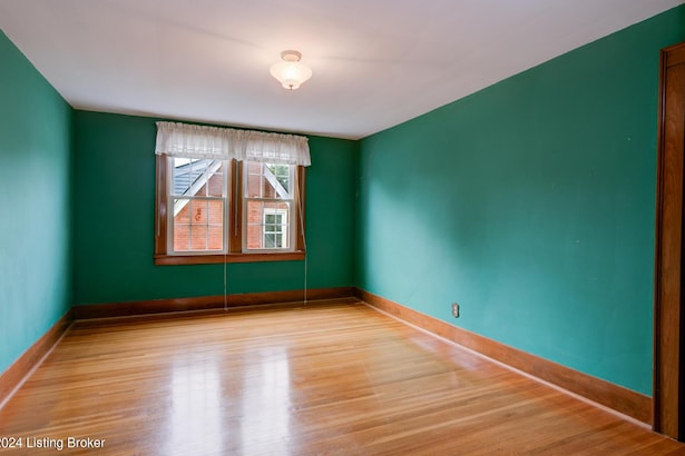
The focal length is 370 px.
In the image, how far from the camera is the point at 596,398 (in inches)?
98.3

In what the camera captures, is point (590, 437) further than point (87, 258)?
No

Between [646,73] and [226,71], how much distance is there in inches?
114

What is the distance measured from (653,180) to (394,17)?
180 cm

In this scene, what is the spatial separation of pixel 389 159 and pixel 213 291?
114 inches

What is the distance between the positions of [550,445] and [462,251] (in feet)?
6.13

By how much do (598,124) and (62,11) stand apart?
3.42 metres

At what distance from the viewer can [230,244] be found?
497 cm

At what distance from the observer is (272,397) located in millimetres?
2543

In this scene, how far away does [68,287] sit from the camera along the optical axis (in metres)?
4.06

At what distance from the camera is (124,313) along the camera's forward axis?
447 centimetres

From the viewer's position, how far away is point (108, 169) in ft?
14.4

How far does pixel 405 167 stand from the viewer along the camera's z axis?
457 centimetres

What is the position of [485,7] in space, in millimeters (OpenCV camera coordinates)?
(803, -1247, 2114)

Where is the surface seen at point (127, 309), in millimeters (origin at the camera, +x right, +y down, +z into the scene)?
(-2591, 986, 4489)

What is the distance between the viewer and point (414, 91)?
11.6 ft

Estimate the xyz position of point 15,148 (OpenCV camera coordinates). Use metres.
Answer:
(-2.30, -0.56, 2.61)

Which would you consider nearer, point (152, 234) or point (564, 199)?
point (564, 199)

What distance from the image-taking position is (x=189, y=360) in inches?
124

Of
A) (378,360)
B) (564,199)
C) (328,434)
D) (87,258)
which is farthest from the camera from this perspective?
(87,258)

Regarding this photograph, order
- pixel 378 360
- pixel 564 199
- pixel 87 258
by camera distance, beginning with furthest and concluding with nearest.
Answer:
1. pixel 87 258
2. pixel 378 360
3. pixel 564 199

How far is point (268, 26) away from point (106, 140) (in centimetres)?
308

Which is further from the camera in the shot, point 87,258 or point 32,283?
point 87,258
